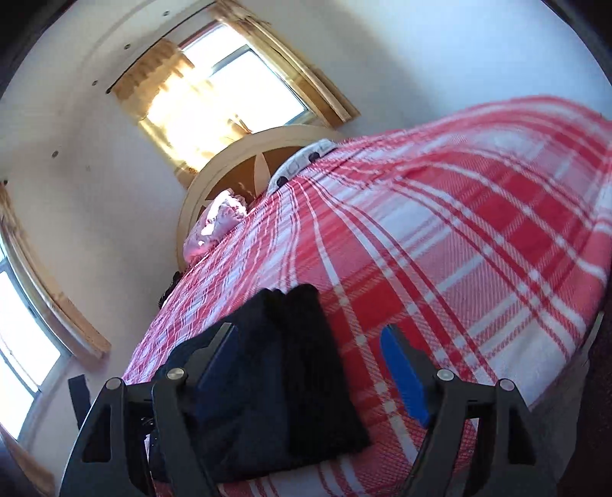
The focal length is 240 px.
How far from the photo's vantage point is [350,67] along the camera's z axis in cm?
150.3

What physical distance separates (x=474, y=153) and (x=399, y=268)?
0.171 metres

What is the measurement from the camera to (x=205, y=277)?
2.633ft

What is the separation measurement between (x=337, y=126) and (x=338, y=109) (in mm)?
172

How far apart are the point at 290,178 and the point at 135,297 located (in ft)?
6.047

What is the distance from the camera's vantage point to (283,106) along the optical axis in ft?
5.607

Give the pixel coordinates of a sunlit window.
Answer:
(230,88)

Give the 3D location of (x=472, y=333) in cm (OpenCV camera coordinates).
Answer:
(10.0, 4.2, 11.2)

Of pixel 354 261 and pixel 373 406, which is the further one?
pixel 354 261

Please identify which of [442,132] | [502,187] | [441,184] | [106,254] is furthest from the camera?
[106,254]

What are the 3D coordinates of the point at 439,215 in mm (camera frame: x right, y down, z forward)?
(112, -41, 177)

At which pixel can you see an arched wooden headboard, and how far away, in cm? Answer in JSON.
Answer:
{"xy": [230, 161], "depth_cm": 173.0}

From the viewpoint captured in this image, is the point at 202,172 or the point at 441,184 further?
the point at 202,172

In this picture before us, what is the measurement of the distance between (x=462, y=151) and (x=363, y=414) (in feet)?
0.936

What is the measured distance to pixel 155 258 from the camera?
199.6cm

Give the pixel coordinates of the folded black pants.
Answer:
[275,375]

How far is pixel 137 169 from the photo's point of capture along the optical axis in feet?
5.453

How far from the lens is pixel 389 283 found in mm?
171

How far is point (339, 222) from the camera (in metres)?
0.296

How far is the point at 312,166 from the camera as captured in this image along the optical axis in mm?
1406
